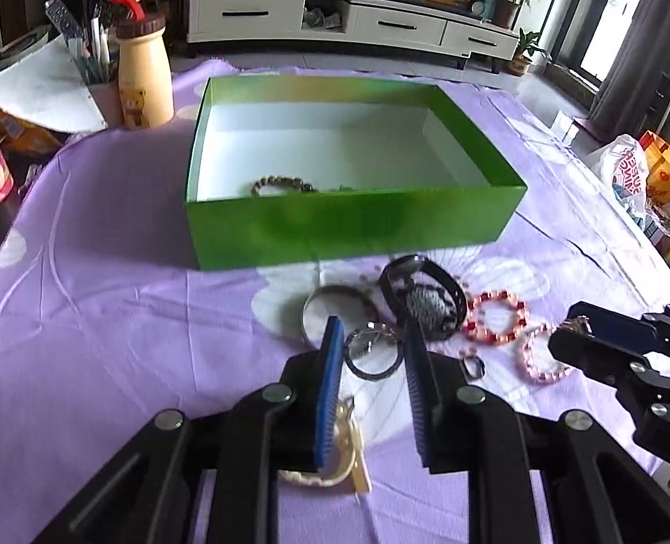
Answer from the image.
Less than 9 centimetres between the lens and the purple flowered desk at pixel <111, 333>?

no

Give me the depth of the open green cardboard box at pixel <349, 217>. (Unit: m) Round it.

0.25 metres

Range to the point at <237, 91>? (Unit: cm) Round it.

34 centimetres

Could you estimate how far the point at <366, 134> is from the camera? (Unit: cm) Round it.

41 centimetres

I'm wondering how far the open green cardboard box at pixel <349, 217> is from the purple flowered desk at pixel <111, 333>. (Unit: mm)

197 millimetres

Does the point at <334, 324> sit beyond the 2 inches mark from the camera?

yes

